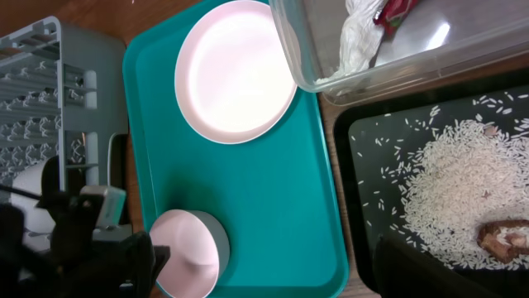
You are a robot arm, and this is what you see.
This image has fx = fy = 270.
You're trying to reach the black tray located at 502,281. Move left or right?
right
What is the projected distance from the fingertips to the red shiny snack wrapper located at 388,16 along the approach direction?
216 millimetres
Need to align with the red shiny snack wrapper located at 388,16: what's my horizontal and vertical correction?
121 millimetres to the right / 79 millimetres up
The black tray located at 502,281: how far in front of the fingers, along the direction the hand points?
103 millimetres
Does pointing the jaws straight at the black tray located at 502,281 require an upward or a downward shift in the gripper camera image?
down
